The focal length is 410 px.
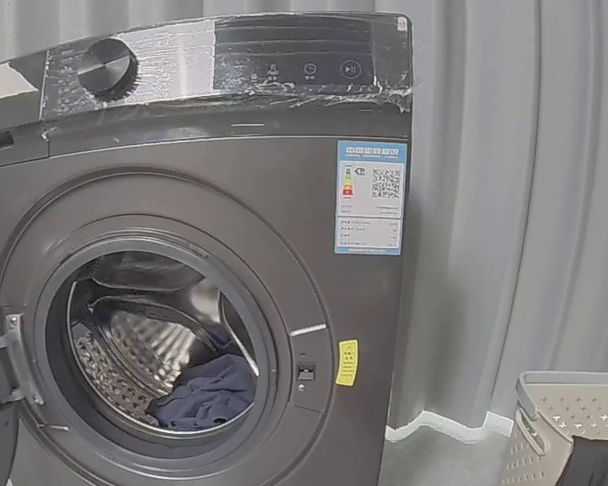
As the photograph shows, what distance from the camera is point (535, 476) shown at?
0.53 meters

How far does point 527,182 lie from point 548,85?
271 mm

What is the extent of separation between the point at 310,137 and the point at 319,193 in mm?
54

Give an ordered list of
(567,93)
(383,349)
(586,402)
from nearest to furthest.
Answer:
(383,349) < (586,402) < (567,93)

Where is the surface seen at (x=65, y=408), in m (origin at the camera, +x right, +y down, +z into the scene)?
(-0.325, 0.208, 0.463)

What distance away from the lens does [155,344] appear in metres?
0.77

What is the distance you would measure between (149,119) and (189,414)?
0.44 meters

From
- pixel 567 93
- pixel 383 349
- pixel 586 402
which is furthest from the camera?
pixel 567 93

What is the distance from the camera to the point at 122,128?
0.40 m

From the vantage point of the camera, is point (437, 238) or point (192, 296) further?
point (437, 238)

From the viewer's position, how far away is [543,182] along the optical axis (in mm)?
990

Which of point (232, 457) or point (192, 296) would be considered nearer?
point (232, 457)

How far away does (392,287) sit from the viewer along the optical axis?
16.43 inches

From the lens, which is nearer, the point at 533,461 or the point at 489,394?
the point at 533,461

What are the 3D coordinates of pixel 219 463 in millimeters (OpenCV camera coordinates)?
(-110, 280, 461)

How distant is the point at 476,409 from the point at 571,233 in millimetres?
542

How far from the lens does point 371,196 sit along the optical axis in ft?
1.33

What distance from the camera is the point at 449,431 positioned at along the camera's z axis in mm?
1051

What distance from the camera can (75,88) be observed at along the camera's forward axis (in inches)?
15.42

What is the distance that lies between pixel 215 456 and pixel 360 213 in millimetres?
347

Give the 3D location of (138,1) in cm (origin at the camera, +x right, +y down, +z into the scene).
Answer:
(-38.0, -59.9, 90.5)

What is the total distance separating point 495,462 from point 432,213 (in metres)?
0.67

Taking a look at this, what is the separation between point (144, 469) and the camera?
46.7 cm
